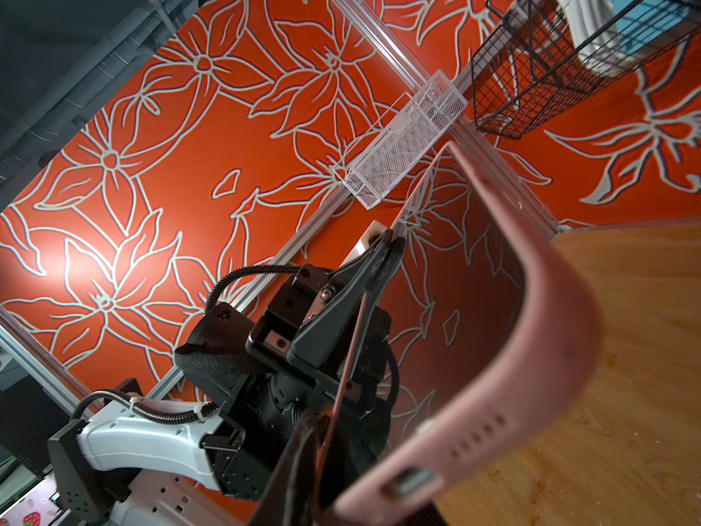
Prompt: The point at (411, 82) or the point at (617, 155): which one is farther away from the camera?
Response: The point at (411, 82).

Prompt: closest to cam between the point at (677, 462) and the point at (396, 442)?
Response: The point at (396, 442).

Prompt: what depth is the point at (301, 385) at
Use millimeters. Roughly is fine.
Response: 188 millimetres.

Prompt: How far away from the viewer does the point at (224, 263) sit? Use millimeters. Roughly is fine.
Response: 678 millimetres.

Prompt: Give me the range from the camera to the point at (61, 372). Use millimeters. Roughly is fine.
Response: 642 millimetres.

